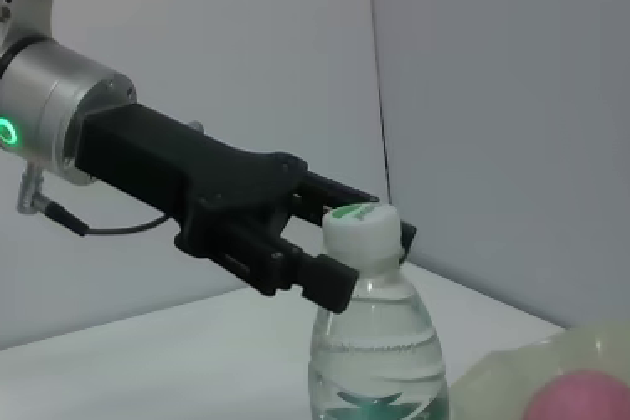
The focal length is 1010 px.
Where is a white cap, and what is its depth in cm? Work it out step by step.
Location: (359, 226)
Edges: (323, 243), (400, 235)
Size in pixels = sqrt((400 - 323)**2 + (243 - 235)**2) = 77 px
True size ~ 3.1 cm
Depth = focal length * true size / size in pixels = 1010 * 3.1 / 77 = 40.7 cm
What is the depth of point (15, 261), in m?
0.861
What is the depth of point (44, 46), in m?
0.472
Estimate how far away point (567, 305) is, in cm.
73.4
